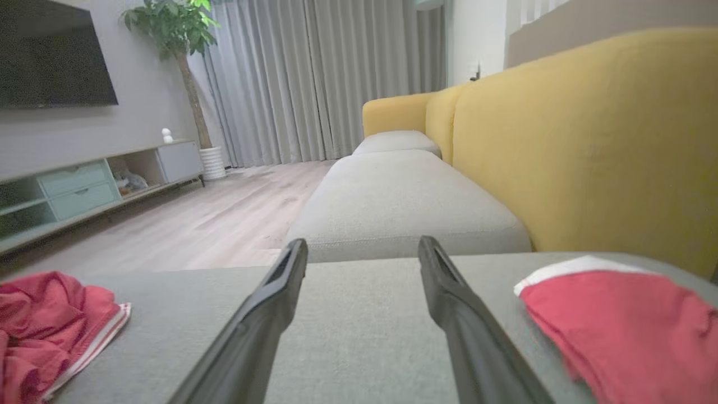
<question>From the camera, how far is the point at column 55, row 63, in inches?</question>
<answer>Maybe 69.7 inches.</answer>
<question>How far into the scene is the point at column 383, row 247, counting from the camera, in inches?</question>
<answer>Roughly 23.2 inches from the viewpoint.</answer>
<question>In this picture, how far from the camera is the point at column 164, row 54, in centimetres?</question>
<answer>It's roughly 278.7 centimetres from the lens.</answer>
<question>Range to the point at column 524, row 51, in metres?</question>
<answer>1.290 metres or so.</answer>
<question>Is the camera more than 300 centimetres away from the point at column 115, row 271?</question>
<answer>no</answer>
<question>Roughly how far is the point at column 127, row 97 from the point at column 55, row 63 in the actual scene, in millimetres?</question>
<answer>Close to 635 millimetres.</answer>
